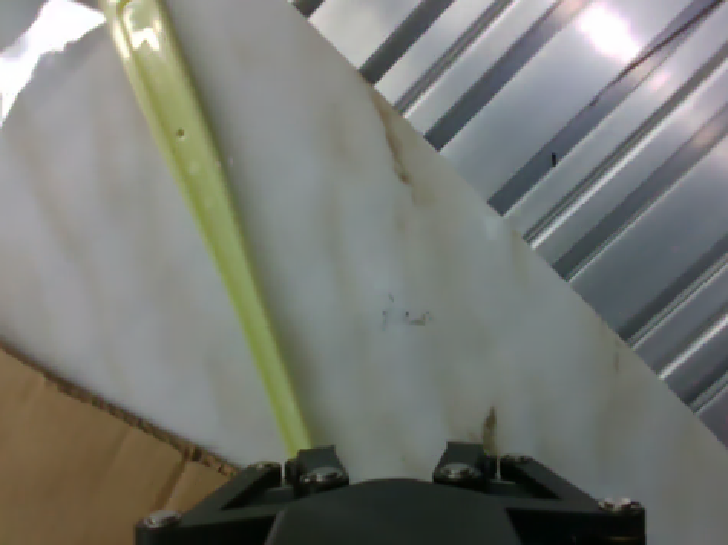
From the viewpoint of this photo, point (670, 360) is 0.296 meters away.
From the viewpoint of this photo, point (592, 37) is 0.285 meters away.
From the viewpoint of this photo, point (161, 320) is 0.324 meters away.
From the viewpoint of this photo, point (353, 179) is 0.304 meters away.
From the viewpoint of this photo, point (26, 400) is 0.330 meters away.
